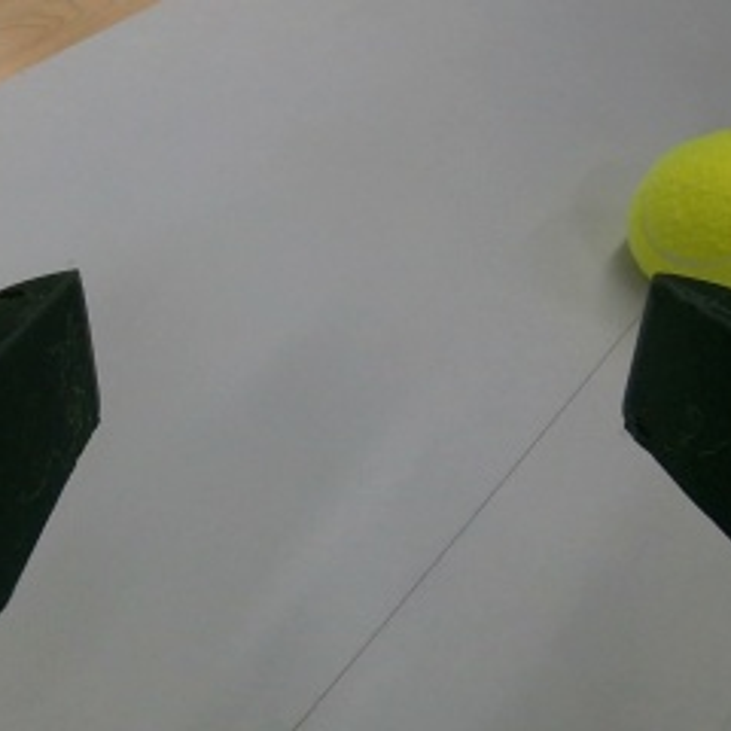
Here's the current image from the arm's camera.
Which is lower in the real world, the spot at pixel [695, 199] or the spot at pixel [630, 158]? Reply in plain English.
Of the spot at pixel [695, 199] and the spot at pixel [630, 158], the spot at pixel [630, 158] is lower.
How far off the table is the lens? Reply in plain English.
The lens's height over the table is 21.4 cm.
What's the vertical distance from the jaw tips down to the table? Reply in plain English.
The fingertips are 12.4 cm off the table.
